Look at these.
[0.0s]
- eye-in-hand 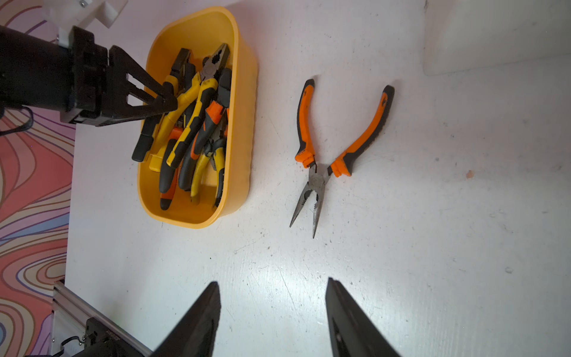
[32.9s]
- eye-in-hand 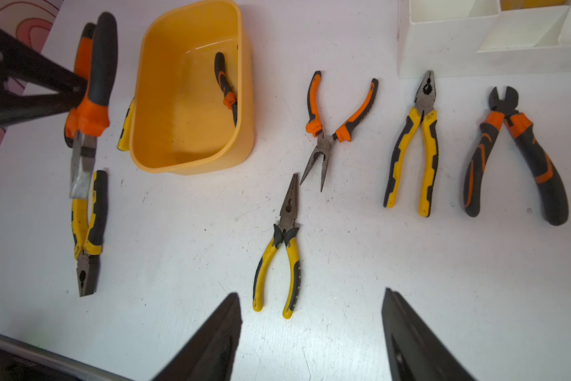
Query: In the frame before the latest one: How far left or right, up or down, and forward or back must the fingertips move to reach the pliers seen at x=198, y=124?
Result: It's 108 mm left, 30 mm up and 202 mm forward.
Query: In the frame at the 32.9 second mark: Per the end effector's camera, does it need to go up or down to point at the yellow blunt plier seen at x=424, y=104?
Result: Up, in its own frame.
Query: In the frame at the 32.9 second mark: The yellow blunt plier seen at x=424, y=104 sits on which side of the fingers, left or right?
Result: Right.
